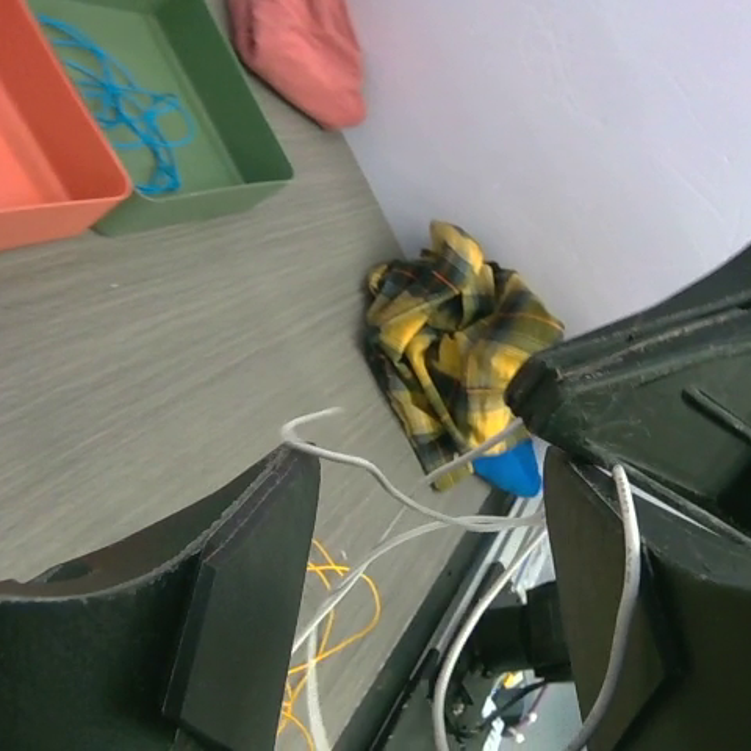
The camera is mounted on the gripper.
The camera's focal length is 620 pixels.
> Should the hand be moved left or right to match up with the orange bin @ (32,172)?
Left.
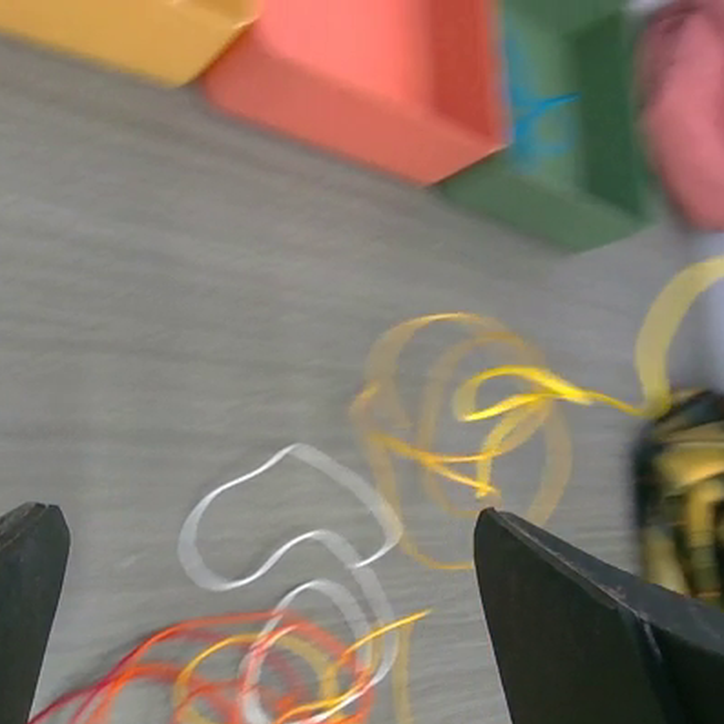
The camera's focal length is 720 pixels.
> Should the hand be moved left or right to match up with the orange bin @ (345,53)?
Right.
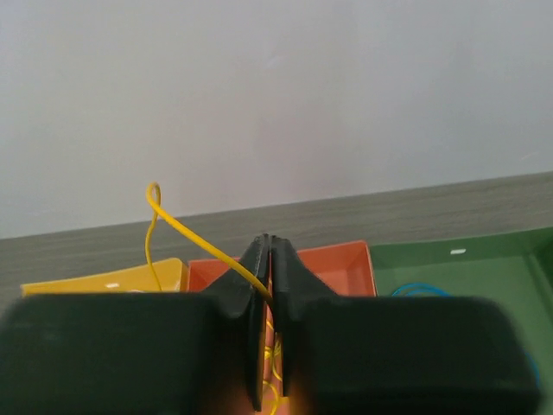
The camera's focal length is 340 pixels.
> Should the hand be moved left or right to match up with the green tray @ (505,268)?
Right.
